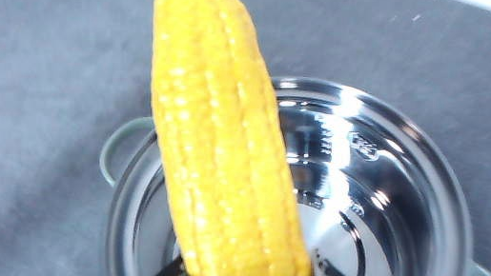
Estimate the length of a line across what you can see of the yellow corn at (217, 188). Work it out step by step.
True size ≈ 3.3 cm
Endpoints: (169, 196), (290, 177)
Size in pixels = sqrt((290 - 169)^2 + (196 - 177)^2) = 122 px
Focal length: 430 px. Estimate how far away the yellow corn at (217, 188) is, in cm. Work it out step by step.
Distance from the camera = focal length * true size / size in pixels = 430 * 3.3 / 122 = 11.6 cm
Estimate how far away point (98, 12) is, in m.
0.595
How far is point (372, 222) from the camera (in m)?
0.358
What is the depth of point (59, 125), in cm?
50.7
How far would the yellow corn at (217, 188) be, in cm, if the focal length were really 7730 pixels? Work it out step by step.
Distance from the camera = focal length * true size / size in pixels = 7730 * 3.3 / 122 = 209.1 cm
